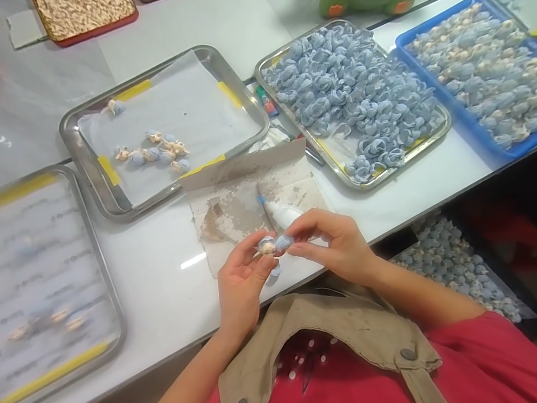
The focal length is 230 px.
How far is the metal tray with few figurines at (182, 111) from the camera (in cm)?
44.7
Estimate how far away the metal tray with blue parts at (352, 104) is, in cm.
44.6
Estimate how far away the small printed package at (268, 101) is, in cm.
46.9
